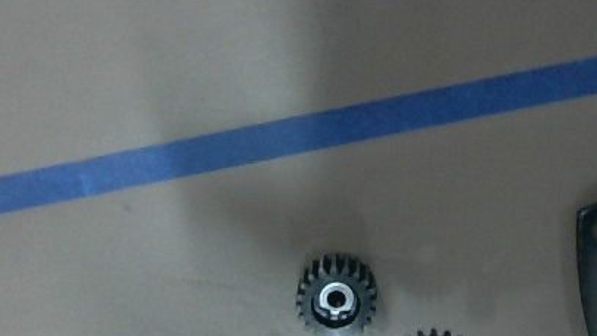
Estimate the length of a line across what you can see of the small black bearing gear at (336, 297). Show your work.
Real span ≈ 2.1 cm
Opposite edges: (297, 297), (375, 297)
Span in pixels = 375 - 297 = 78 px
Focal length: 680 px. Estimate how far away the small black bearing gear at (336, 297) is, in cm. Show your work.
Depth = focal length · real span / span in pixels = 680 · 2.1 / 78 = 18.3 cm
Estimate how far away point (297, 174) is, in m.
0.184
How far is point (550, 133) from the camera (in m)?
0.184
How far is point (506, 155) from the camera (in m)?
0.185
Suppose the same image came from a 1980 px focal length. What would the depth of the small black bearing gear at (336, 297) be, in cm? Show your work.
Depth = focal length · real span / span in pixels = 1980 · 2.1 / 78 = 53.3 cm
